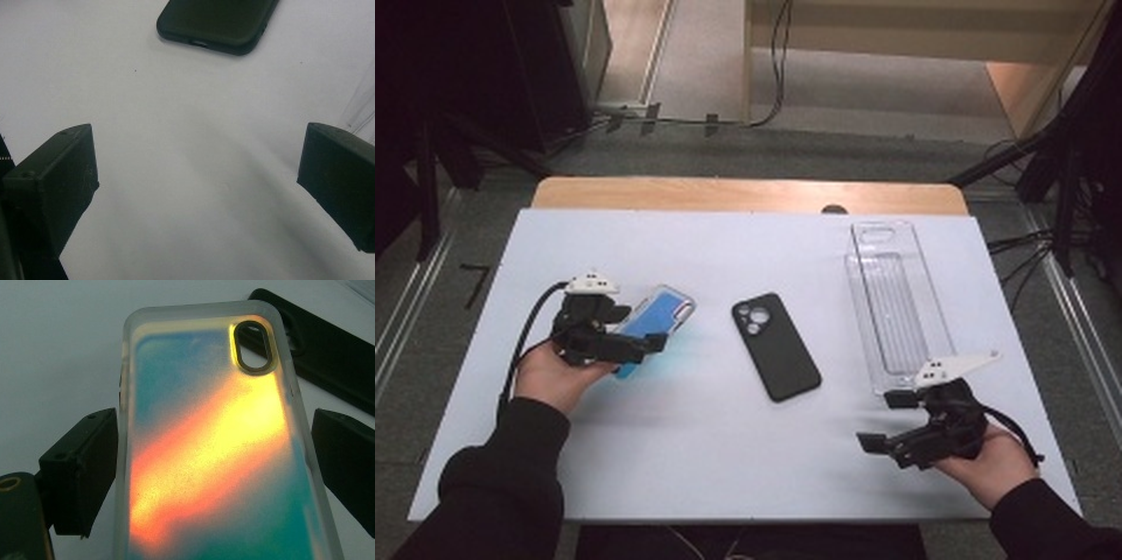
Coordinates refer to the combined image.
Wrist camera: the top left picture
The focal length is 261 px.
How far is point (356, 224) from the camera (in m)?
0.073
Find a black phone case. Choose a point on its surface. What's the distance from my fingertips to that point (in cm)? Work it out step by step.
Where the fingertips would meet: pixel (200, 157), depth: about 11.2 cm
Black phone case: pixel (220, 20), depth: about 17.5 cm
Ahead = object depth - fingertip depth = 17.5 - 11.2 = 6.3 cm
Right of the fingertips: about 1.8 cm
Down from the fingertips: about -8.9 cm
Straight-line distance = sqrt(ahead^2 + right^2 + down^2) = sqrt(6.3^2 + 1.8^2 + (-8.9)^2) = 11.1 cm
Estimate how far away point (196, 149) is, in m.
0.154
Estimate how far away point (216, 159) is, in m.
0.149
